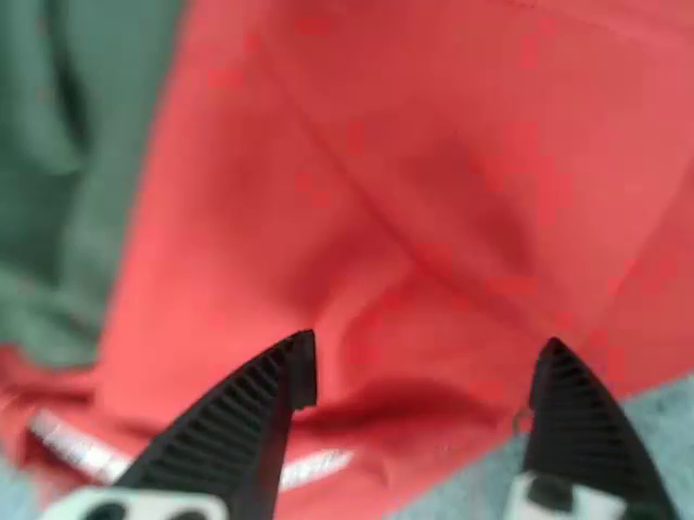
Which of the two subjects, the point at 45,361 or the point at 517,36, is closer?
the point at 517,36

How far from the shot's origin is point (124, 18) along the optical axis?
7.13 inches

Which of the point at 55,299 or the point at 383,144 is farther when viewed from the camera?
the point at 55,299

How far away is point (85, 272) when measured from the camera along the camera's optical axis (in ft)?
0.661

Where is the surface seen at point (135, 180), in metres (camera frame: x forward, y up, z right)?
(0.191, 0.032, -0.082)

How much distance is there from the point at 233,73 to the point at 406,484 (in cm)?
16.8

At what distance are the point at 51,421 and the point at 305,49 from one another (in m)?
0.186

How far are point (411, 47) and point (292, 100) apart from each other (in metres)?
0.042

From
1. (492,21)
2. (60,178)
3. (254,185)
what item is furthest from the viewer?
(60,178)

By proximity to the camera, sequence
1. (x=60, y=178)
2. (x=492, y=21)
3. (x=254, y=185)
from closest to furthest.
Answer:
1. (x=492, y=21)
2. (x=254, y=185)
3. (x=60, y=178)

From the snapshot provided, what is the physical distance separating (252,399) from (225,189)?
0.092 meters

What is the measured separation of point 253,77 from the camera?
0.538 ft

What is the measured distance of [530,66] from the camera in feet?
0.504

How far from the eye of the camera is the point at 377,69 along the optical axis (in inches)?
6.27

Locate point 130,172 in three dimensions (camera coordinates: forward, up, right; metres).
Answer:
(0.191, 0.035, -0.083)

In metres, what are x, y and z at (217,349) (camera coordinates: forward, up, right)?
(0.186, -0.033, -0.048)

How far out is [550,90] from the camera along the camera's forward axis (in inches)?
6.04

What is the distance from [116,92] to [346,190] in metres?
0.097

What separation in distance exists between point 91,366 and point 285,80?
14.5 centimetres

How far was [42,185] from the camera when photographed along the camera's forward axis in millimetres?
196

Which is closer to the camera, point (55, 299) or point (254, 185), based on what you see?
point (254, 185)

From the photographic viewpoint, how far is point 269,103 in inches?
6.55

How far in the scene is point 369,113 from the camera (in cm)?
16.4
